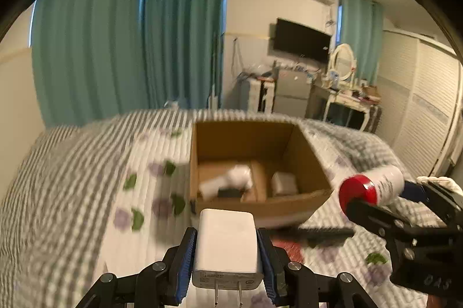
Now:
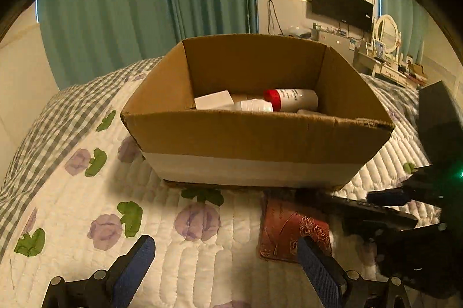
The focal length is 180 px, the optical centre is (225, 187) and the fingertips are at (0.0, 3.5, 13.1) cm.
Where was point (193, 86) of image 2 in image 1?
[198, 156]
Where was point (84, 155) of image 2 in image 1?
[125, 214]
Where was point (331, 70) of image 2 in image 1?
[295, 144]
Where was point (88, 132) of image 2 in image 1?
[117, 191]
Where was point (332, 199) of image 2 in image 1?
[300, 231]
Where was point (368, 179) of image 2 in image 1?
[322, 213]
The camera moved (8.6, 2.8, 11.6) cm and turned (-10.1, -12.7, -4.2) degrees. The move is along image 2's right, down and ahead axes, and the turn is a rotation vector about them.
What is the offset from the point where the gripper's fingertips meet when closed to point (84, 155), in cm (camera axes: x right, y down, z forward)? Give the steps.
Match in image 1: (125, 214)
Lens distortion: too large to triangulate
Estimated depth: about 18.9 cm
Right of the camera: about -19.5 cm
Down from the camera: about -4.4 cm
Offset = (right, down, depth) - fingertips = (-19.5, -4.4, 18.9) - (0.0, 3.5, 13.1) = (-19.5, -7.9, 5.8) cm
Between the fingers? no
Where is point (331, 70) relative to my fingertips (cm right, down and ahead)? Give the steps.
Match in image 1: (295, 144)
Lens distortion: too large to triangulate
Estimated depth: about 18.1 cm
Right of the camera: about 15.0 cm
Down from the camera: about -16.6 cm
Offset = (right, down, depth) - fingertips = (15.0, -16.6, 18.1) - (0.0, 3.5, 13.1) = (15.0, -20.1, 5.0) cm
Between the fingers? no
